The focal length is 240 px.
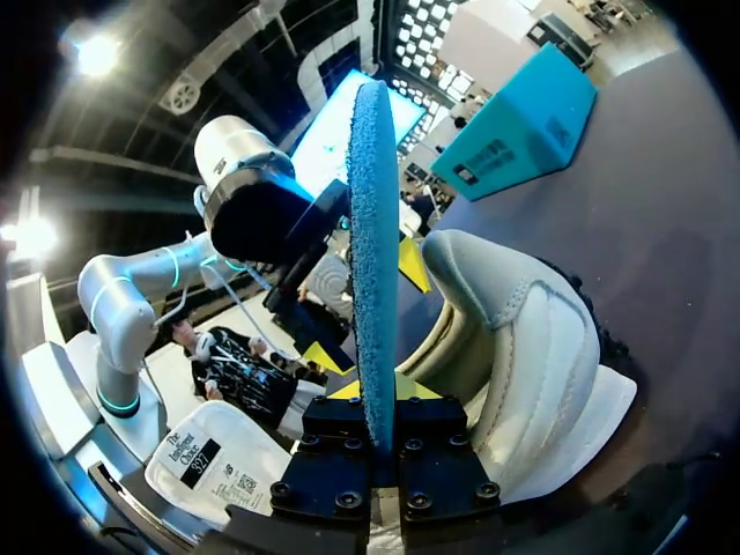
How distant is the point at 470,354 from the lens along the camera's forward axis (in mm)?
108

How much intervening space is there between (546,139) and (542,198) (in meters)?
0.09

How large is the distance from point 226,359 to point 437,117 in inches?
292.63

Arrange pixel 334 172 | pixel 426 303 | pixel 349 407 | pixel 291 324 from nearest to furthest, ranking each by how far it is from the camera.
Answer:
pixel 349 407
pixel 291 324
pixel 426 303
pixel 334 172

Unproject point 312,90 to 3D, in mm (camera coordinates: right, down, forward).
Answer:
(-1777, -4690, 4313)

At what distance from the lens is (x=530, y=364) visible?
61 millimetres

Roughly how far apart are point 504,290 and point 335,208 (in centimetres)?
14.5

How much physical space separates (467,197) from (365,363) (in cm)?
60.7

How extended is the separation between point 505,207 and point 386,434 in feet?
1.33

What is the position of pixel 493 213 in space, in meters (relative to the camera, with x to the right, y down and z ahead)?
(0.198, -0.131, 0.406)

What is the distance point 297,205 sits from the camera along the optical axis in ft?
0.57

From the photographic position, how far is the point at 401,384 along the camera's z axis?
0.337ft

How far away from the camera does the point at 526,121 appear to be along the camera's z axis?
23.0cm

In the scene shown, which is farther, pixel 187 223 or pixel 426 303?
pixel 187 223

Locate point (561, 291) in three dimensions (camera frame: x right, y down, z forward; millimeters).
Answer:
(63, 3, 71)

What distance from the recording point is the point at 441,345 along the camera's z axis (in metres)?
0.12

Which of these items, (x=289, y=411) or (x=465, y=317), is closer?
(x=465, y=317)

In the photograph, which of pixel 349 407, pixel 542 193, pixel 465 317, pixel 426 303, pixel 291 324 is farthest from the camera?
pixel 426 303

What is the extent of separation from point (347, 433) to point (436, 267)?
0.239 feet

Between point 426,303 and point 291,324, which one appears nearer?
point 291,324

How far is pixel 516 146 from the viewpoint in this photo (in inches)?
11.32

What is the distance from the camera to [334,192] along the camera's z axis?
0.18 metres

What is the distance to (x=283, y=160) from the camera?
21.7 centimetres
